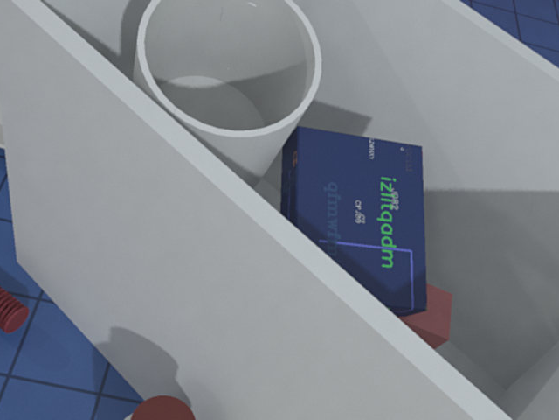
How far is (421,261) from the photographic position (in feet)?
1.182

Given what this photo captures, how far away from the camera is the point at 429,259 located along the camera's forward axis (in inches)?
19.03

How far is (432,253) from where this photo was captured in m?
0.478

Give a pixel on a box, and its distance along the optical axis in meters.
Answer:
[361, 210], 0.357 meters

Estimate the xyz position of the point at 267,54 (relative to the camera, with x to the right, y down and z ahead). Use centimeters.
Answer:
(-0.6, -8.1, 37.2)

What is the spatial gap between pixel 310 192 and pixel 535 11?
0.603 meters

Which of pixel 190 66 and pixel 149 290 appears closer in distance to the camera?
pixel 149 290

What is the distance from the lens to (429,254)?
0.481 meters

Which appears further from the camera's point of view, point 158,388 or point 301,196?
point 158,388

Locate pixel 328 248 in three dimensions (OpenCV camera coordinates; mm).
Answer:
(24, 19, 346)

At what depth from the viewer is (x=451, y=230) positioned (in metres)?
0.457

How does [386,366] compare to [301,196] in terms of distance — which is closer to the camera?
[386,366]

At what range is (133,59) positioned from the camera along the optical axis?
1.339ft

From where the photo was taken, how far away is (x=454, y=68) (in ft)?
1.300

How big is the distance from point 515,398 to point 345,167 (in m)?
0.171

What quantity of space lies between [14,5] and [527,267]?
1.037 feet

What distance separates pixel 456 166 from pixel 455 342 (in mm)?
144

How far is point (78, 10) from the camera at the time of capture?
35.0 cm
